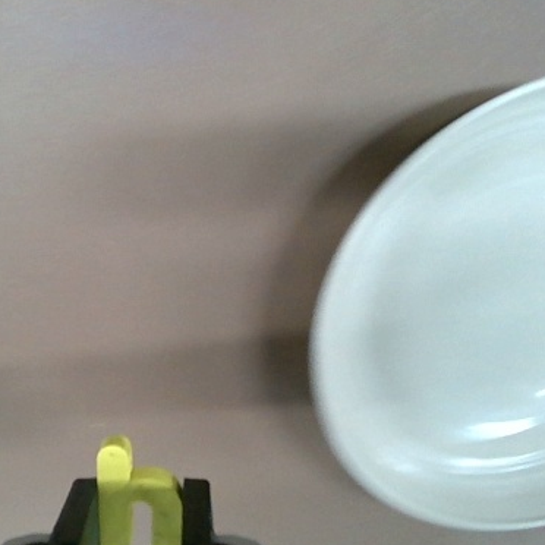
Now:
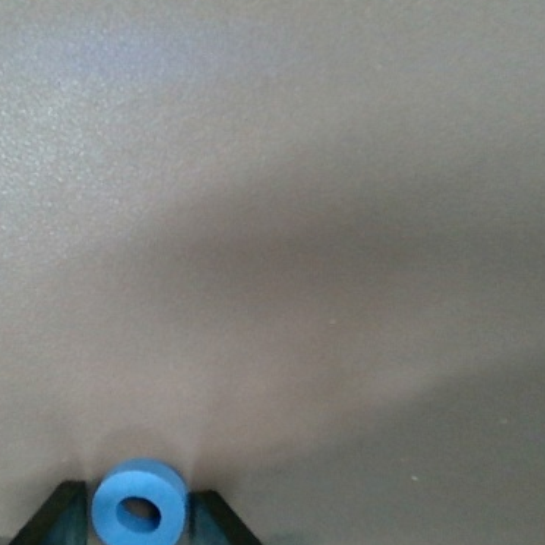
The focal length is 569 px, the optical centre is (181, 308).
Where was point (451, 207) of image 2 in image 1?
[43, 498]
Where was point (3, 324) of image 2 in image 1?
out of view
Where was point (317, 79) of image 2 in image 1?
out of view
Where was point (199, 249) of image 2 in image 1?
out of view
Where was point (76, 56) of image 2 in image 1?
out of view
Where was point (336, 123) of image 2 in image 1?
out of view
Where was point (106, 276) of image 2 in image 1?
out of view
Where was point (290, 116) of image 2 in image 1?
out of view
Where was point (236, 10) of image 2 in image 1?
out of view
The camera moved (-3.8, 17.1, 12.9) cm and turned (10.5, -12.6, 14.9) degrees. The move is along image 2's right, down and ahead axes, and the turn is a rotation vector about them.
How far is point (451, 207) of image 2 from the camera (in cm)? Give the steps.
In image 1: (43, 498)
Lens distortion: small
With the camera's turn undone = (43, 498) rotated by (-10.5, 12.6, -14.9) degrees = (234, 632)
Disparity in y = 632 - 207 = 425 px
Pixels from centre = 632 - 308 = 324 px
Depth = (focal length * move down - pixels from centre * move ahead) / disparity = (569 * 17.1 - 324 * 12.9) / 425 = (9729.9 - 4179.6) / 425 = 5550.3 / 425 = 13.1 cm
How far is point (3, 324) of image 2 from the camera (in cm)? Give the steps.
In image 1: out of view, so can't triangulate
Estimated depth: about 14.6 cm
